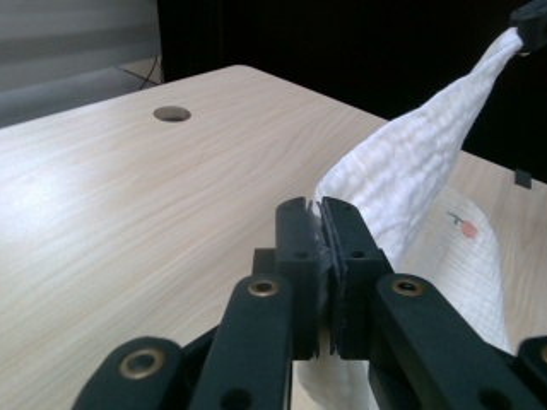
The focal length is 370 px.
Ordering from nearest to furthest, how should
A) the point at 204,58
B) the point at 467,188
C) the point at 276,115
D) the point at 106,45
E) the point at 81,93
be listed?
1. the point at 467,188
2. the point at 276,115
3. the point at 204,58
4. the point at 106,45
5. the point at 81,93

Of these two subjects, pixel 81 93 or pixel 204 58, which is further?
pixel 81 93

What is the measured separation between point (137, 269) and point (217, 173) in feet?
0.501

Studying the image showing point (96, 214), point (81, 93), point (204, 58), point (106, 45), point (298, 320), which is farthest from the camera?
point (81, 93)

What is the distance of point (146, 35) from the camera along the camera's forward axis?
174.6 cm

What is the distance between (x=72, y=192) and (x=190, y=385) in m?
0.344

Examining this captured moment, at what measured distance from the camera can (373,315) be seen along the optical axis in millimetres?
72

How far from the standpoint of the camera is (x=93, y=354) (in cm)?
23.5

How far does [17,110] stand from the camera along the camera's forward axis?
5.130 ft

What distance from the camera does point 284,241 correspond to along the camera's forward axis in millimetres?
87

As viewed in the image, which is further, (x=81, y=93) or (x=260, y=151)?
(x=81, y=93)

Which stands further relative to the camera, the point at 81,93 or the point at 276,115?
the point at 81,93

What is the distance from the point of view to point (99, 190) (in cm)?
35.9

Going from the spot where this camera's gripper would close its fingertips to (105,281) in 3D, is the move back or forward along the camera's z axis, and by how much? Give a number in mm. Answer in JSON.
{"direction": "forward", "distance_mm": 166}

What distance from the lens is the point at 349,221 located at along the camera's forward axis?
0.095 metres

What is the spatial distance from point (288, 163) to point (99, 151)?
0.212 metres

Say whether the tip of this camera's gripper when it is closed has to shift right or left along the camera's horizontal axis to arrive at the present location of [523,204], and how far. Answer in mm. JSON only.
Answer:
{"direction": "right", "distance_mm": 297}

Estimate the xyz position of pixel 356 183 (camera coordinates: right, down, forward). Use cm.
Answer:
(3.1, -0.8, 13.6)

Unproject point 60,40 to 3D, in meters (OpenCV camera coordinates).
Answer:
(-0.824, -0.639, 1.439)

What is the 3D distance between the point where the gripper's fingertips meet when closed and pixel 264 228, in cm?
23.8

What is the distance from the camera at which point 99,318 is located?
25.5 centimetres

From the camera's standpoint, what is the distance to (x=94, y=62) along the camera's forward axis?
5.258 feet

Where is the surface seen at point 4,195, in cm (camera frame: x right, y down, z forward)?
(-24.2, -0.8, 33.5)

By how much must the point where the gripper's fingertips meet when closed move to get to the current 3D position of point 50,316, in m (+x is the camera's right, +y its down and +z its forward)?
(-0.162, 0.068, 0.137)

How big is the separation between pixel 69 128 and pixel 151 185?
0.149 m

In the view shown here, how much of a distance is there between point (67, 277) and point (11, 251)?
2.11 inches

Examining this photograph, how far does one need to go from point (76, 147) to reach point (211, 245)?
20.9cm
